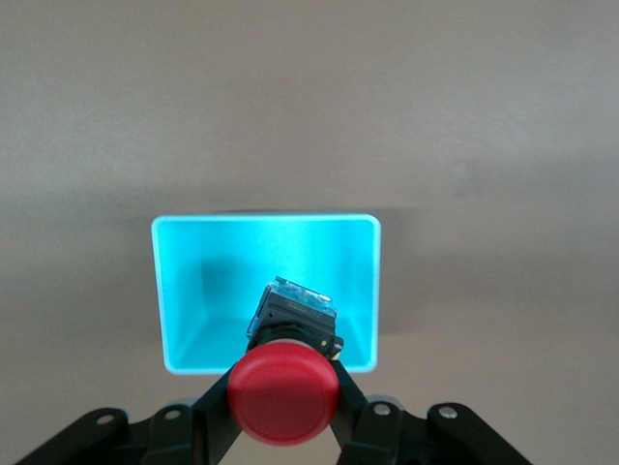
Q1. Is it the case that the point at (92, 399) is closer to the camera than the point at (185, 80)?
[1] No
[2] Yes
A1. 1

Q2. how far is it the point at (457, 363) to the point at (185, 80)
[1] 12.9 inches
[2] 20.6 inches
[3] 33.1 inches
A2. 1

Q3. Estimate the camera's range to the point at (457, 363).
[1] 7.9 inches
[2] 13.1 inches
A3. 2

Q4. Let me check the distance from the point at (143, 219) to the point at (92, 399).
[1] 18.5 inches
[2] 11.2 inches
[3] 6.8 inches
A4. 3

